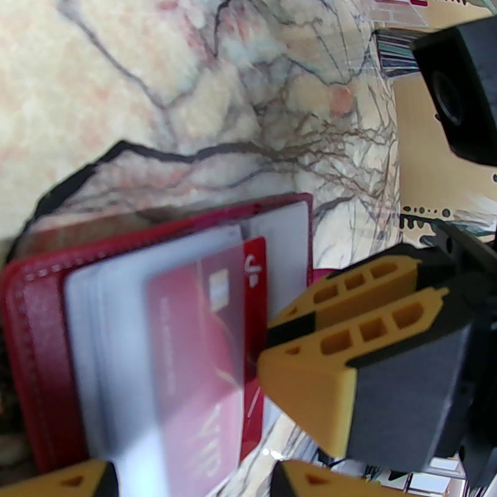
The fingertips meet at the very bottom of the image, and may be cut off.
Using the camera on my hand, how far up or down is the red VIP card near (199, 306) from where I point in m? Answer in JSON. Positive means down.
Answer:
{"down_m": -0.025}
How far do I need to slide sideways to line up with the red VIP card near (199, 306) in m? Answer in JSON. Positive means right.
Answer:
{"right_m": 0.008}
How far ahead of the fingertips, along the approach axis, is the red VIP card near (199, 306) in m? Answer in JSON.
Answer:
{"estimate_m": 0.034}
